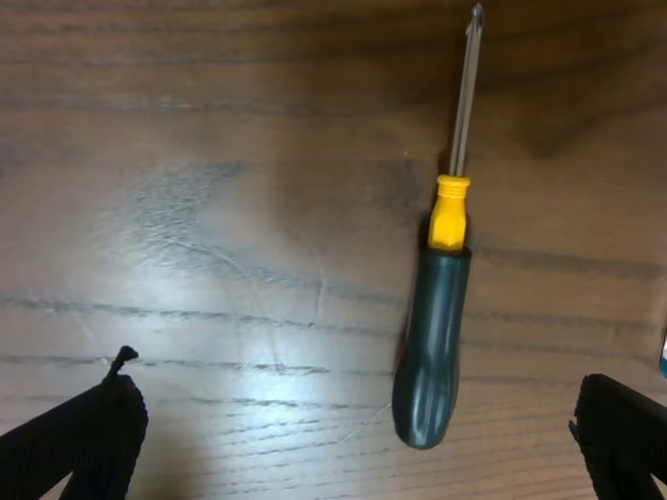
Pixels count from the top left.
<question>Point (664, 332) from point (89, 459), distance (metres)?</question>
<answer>Approximately 0.194 m</answer>
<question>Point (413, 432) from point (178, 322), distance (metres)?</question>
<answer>Approximately 0.093 m</answer>
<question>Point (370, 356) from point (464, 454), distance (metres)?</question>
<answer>Approximately 0.062 m</answer>
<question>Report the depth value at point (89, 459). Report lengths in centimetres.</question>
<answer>Approximately 8.3 cm</answer>
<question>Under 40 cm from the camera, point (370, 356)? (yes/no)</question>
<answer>Yes</answer>
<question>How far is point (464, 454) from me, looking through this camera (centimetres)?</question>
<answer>Approximately 18.4 cm</answer>
